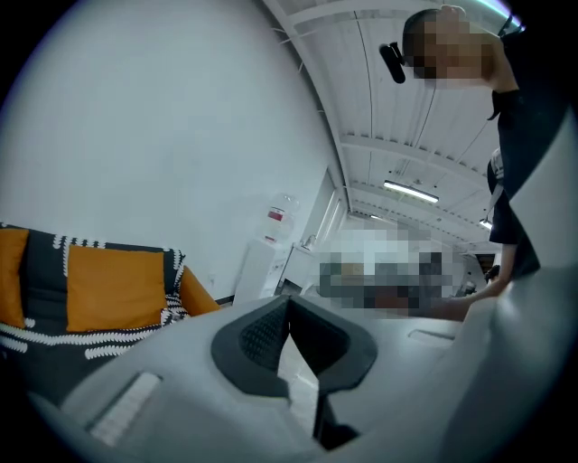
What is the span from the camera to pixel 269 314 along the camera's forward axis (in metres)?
0.079

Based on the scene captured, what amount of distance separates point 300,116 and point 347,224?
15.381 feet

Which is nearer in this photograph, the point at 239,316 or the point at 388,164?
the point at 239,316

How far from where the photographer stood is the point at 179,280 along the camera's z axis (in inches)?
29.30

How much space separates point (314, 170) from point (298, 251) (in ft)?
4.722

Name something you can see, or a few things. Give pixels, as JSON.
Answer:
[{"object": "sofa", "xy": [108, 289]}]

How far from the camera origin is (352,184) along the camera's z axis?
3.844 meters

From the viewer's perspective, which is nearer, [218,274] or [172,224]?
[172,224]

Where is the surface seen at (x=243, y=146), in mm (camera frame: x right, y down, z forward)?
(-392, -712, 1046)

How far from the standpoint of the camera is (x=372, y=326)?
0.057m

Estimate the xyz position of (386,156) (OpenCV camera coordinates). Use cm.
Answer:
(196.8, -143.0, 216.3)

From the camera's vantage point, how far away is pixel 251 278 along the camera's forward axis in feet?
4.182

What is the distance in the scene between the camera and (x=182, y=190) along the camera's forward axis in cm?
76.9

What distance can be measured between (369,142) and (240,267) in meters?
2.867

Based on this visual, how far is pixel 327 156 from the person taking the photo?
254.3cm

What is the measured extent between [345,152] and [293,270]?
270.7 centimetres

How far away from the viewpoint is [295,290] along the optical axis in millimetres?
2283
